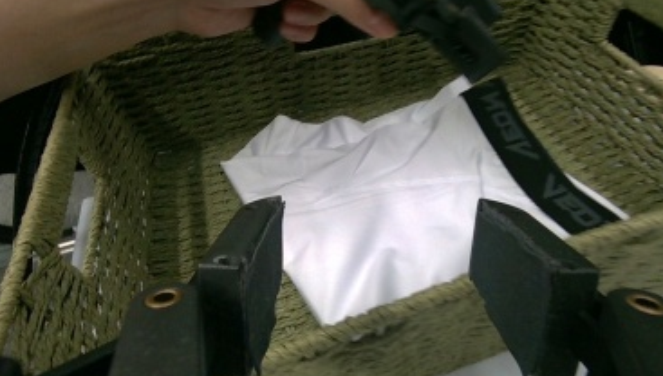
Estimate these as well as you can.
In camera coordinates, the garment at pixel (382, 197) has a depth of 11.5 inches.
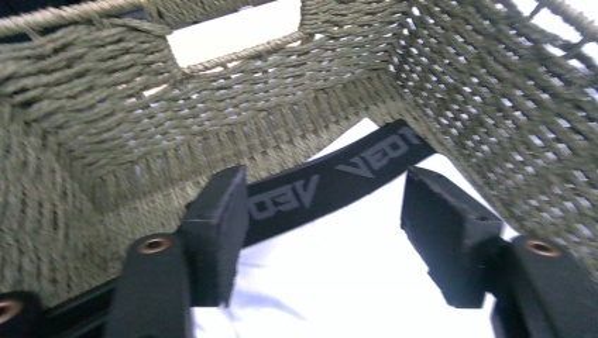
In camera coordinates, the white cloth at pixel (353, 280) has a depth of 7.0 inches.
